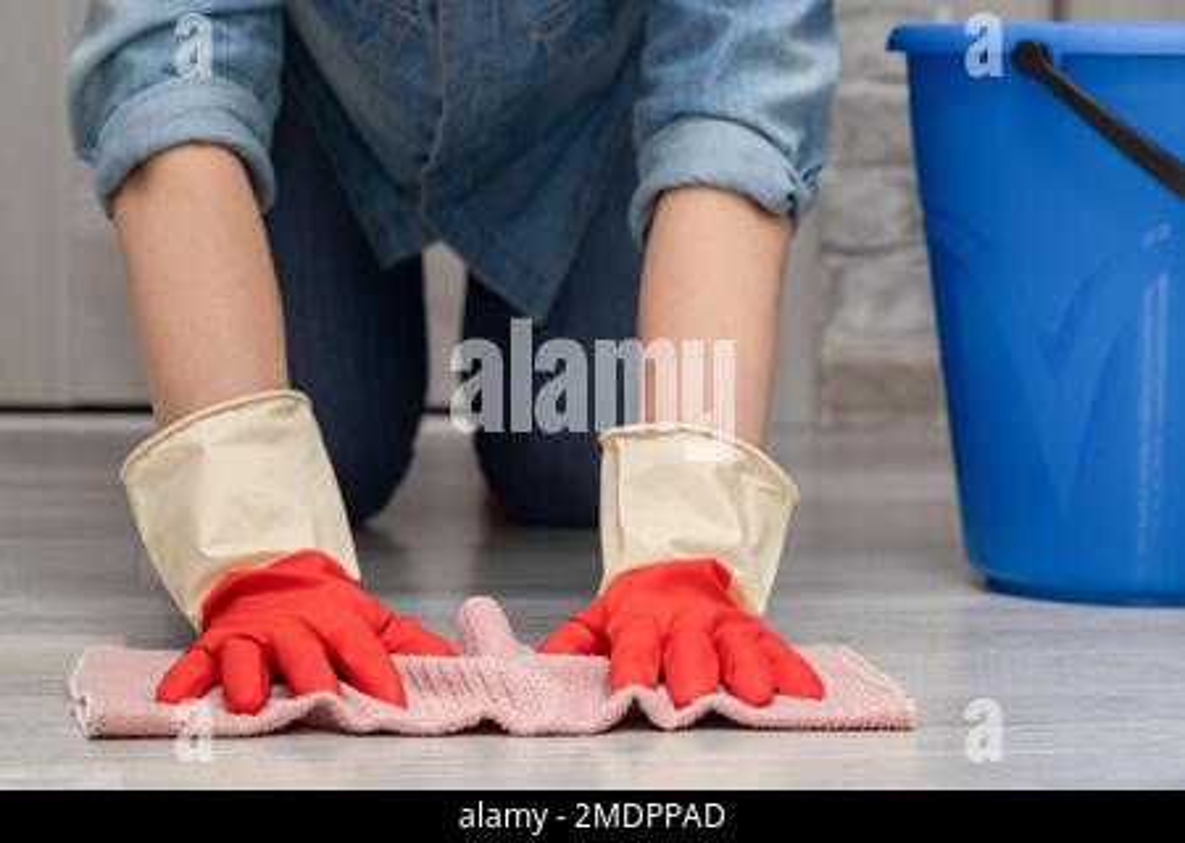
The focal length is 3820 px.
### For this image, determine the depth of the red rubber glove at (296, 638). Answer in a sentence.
It's 2.23 meters away.

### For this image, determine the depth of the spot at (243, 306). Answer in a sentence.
It's 2.40 meters away.

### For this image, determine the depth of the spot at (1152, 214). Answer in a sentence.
It's 2.67 meters away.

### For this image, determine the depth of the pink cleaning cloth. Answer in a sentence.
It's 2.24 meters away.

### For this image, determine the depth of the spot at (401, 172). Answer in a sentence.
It's 2.86 meters away.

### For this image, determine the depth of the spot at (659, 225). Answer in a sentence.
It's 2.44 meters away.

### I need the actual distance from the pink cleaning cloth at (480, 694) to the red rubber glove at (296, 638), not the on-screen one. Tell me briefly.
0.11 meters or so.

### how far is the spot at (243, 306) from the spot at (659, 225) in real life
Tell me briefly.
Around 0.27 meters.

